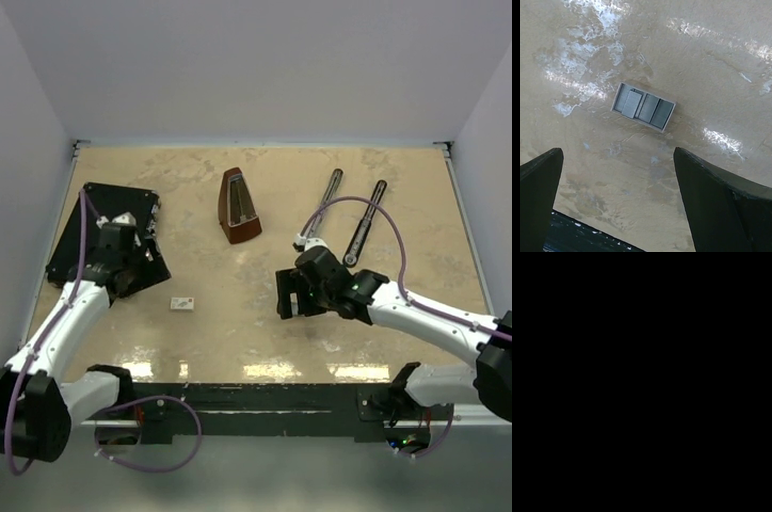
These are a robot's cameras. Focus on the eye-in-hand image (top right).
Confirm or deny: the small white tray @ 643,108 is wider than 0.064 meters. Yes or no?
No.
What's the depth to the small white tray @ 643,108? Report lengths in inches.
7.6 inches.
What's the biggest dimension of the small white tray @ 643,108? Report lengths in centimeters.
5.5 centimeters.
